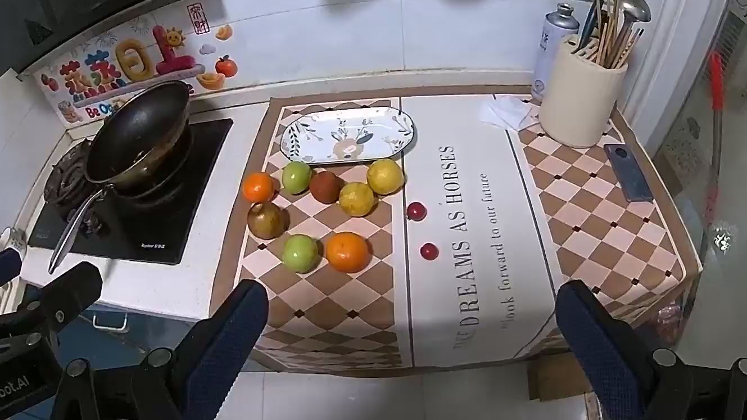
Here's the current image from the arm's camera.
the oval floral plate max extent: 27.8 cm
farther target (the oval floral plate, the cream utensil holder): the oval floral plate
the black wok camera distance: 65.5 cm
